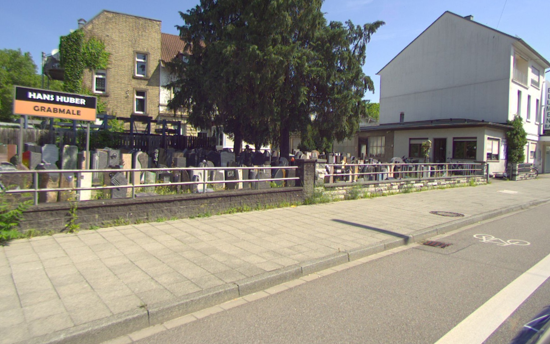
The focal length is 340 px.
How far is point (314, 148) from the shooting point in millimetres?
26252

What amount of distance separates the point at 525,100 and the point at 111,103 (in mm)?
33917

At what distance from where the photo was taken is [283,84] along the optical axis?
12826mm

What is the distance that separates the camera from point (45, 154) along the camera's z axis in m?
14.1

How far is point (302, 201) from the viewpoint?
349 inches

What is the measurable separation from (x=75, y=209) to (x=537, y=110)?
123 feet

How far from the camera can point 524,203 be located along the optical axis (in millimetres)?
11552

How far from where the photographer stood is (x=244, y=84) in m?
12.8

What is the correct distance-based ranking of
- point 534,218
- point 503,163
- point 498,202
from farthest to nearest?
point 503,163, point 498,202, point 534,218

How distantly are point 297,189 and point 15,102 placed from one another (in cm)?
951

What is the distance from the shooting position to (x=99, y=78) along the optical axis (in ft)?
88.4

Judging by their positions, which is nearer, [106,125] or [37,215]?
[37,215]

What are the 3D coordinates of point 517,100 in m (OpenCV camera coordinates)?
(19.34, -5.48, 28.23)

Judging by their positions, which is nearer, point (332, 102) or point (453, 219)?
point (453, 219)

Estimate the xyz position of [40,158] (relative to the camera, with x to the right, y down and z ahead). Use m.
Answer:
(-10.81, -0.56, 15.31)

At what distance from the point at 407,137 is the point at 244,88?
19019 mm

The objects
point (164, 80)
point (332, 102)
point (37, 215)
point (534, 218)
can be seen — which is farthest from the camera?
point (164, 80)

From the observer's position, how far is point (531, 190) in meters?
16.2

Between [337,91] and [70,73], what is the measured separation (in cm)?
2291

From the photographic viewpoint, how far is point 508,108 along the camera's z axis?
26347 mm

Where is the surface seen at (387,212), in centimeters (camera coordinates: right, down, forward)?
(267, 93, 842)

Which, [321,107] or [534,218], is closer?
[534,218]

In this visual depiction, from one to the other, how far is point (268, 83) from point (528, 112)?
89.4 ft
